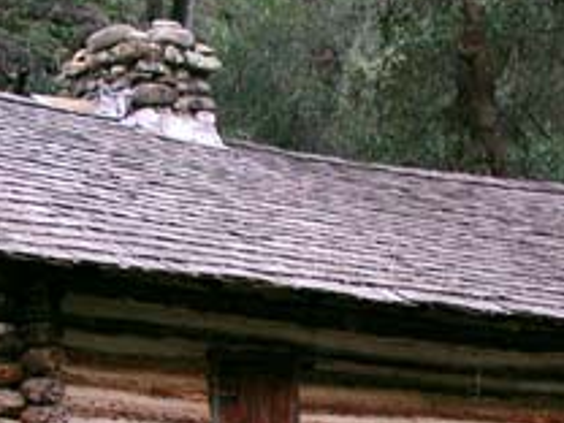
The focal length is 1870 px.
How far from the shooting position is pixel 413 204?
678 inches

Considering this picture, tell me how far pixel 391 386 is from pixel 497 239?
287 cm

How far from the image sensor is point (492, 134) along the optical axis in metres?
25.6

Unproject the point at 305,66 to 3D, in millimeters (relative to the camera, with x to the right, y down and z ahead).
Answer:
(390, -2470, 31948)

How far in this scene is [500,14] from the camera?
84.6 feet

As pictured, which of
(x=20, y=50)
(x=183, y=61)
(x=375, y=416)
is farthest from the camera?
(x=20, y=50)

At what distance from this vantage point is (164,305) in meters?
12.9

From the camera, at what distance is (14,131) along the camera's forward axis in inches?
576

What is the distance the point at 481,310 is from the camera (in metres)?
13.7

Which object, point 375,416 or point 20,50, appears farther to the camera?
point 20,50

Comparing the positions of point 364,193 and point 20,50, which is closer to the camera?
point 364,193

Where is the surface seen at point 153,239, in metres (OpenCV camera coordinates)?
(-0.87, 0.19, 12.58)

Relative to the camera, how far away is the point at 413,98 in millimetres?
27246

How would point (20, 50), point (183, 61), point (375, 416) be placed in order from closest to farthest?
point (375, 416) → point (183, 61) → point (20, 50)

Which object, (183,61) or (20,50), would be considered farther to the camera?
(20,50)

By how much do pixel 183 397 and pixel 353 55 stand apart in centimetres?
1921

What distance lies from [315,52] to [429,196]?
14768 millimetres

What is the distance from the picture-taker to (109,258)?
11615 mm

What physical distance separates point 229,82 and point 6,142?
17627 millimetres

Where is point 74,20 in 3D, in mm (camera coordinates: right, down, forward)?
(-3646, -3356, 32851)

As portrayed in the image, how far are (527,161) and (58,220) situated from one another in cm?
1673

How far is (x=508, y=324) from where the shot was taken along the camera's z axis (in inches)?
576

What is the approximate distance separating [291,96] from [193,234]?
18.3 metres
